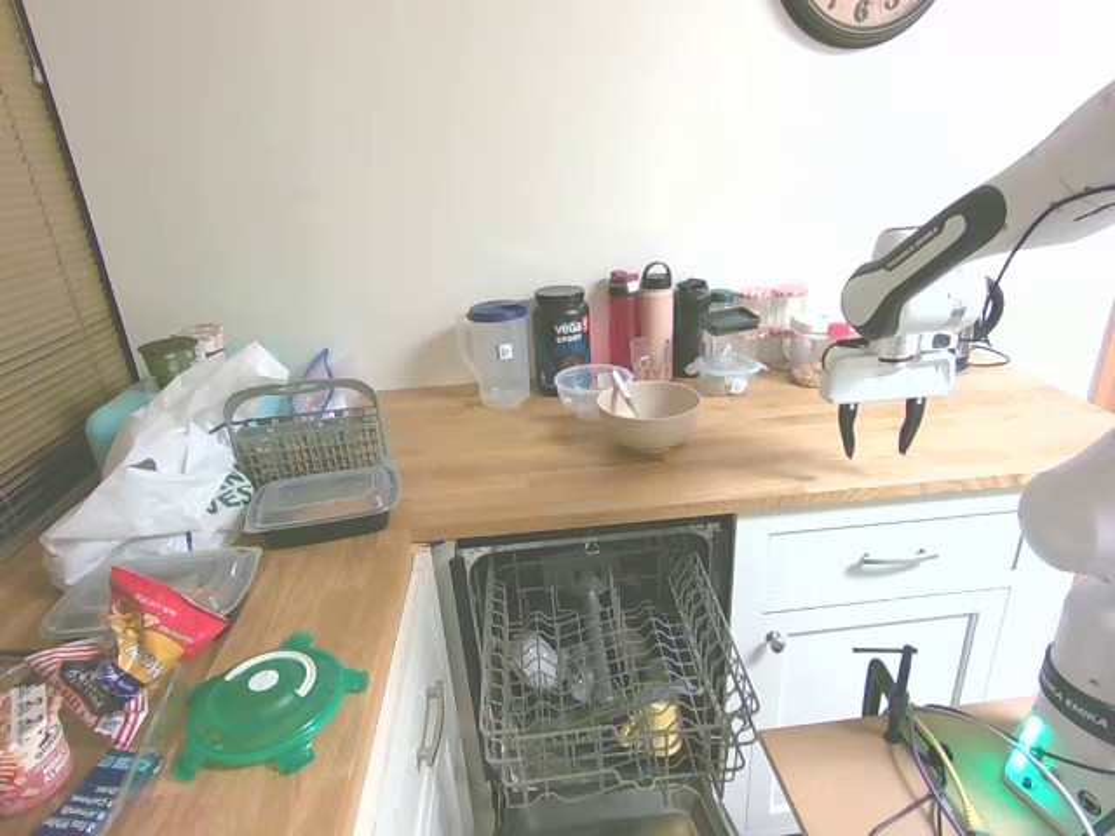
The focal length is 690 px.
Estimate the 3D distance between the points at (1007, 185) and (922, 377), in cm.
37.9
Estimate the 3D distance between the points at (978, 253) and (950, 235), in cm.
3.4
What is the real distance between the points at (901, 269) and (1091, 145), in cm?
21.6
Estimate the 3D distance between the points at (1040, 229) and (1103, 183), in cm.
6.7
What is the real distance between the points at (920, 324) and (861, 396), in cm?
18.0
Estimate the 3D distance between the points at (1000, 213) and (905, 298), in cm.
14.4
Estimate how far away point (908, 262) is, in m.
0.803
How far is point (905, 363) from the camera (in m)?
1.001
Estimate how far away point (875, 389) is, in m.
1.026
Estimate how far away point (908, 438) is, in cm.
106.9
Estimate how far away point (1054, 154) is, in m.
0.664
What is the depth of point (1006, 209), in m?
0.699
